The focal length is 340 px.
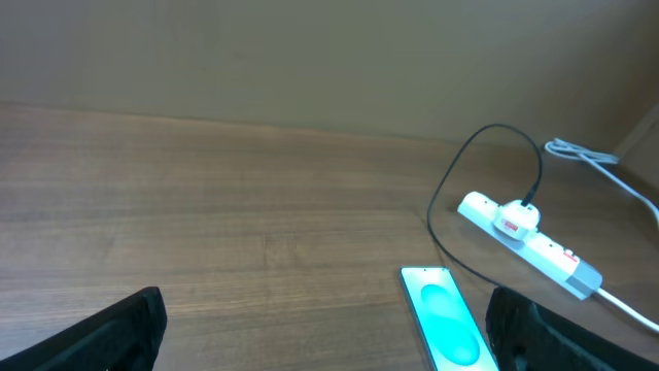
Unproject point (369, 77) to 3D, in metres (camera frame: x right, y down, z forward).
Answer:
(0.074, -0.205, 0.631)

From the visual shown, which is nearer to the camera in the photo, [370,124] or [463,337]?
[463,337]

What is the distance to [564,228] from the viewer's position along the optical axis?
0.582 m

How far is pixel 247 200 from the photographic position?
1.523ft

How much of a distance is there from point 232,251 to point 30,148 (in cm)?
32.9

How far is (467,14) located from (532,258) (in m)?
0.429

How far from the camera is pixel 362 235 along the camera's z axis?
0.457 meters

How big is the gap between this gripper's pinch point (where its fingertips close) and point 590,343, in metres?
0.060

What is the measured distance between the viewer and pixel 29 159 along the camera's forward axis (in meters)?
0.436

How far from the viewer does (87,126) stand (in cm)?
51.9

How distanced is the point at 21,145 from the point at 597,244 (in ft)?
2.959

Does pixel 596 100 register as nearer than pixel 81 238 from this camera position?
No

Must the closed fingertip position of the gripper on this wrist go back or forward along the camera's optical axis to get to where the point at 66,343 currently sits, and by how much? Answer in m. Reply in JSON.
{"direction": "back", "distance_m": 0.033}

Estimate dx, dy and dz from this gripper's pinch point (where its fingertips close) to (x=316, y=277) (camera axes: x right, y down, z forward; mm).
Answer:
(-15, 72, 290)

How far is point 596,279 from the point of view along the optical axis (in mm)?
450

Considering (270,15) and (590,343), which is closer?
(590,343)

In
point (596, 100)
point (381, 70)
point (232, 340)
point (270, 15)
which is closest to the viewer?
point (232, 340)

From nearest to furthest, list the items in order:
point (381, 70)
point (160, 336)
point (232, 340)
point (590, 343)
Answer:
point (590, 343)
point (160, 336)
point (232, 340)
point (381, 70)

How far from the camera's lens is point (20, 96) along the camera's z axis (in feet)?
1.709

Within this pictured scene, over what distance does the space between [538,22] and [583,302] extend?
50.7 centimetres

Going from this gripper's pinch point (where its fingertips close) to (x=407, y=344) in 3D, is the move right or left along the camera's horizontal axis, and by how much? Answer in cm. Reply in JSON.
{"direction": "right", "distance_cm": 8.0}

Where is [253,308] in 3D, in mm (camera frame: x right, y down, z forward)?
(-77, 124, 338)

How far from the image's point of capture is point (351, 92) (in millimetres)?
642

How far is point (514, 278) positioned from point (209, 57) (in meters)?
0.570

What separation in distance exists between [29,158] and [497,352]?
0.570 meters

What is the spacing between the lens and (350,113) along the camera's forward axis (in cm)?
67.2

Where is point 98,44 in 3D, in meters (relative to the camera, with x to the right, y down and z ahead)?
(-0.351, -0.214, 0.500)
